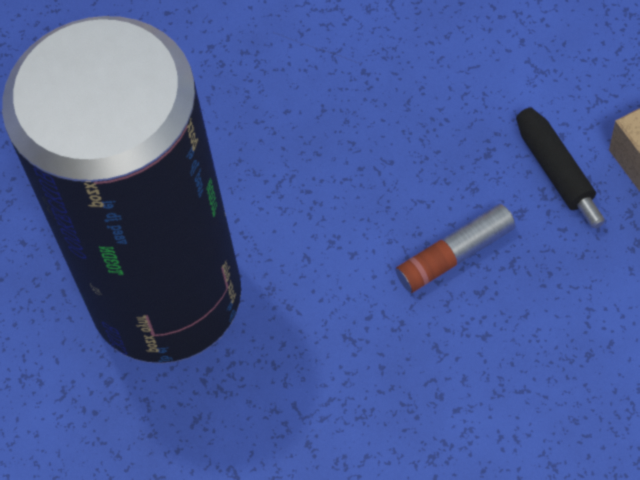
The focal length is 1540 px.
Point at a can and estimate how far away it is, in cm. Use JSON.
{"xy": [127, 183], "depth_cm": 41.3}
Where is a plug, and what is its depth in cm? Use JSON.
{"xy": [559, 165], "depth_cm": 53.9}
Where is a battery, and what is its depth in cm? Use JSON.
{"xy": [455, 248], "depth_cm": 52.7}
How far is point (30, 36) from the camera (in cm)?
59.1
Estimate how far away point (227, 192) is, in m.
0.554
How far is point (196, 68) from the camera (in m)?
0.580
